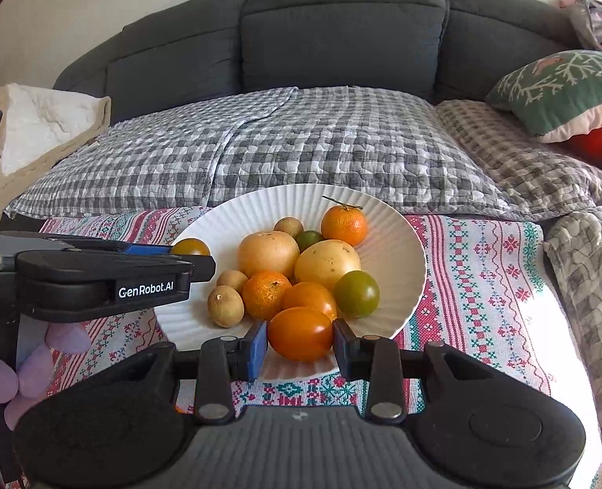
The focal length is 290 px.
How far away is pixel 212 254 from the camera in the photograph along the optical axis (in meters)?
0.258

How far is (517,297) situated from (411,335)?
110 mm

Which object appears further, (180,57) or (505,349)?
(180,57)

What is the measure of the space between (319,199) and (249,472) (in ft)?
0.872

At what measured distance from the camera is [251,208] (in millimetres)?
291

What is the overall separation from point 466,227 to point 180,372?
256 millimetres

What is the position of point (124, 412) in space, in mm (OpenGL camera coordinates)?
(-38, -36, -47)

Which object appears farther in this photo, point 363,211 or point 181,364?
point 363,211

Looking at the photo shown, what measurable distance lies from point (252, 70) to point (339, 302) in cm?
80.2

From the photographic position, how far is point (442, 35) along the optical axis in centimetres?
55.7

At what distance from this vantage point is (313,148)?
1.129ft

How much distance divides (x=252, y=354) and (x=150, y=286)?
0.056 metres

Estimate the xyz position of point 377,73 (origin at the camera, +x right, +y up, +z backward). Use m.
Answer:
(0.195, 0.440, -0.639)

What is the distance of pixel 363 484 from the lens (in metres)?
0.035

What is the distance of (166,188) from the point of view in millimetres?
367

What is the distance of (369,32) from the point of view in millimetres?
593

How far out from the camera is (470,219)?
26.1 centimetres

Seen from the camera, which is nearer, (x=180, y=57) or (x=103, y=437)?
(x=103, y=437)

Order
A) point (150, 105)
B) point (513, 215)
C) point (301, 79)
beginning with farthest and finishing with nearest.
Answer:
point (150, 105) → point (301, 79) → point (513, 215)

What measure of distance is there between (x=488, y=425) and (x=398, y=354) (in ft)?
0.134

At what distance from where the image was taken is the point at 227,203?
0.292 metres

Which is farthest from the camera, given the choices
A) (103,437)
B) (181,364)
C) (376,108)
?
(376,108)

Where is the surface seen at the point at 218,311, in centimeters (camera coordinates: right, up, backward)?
(-5.6, -4.5, -18.8)
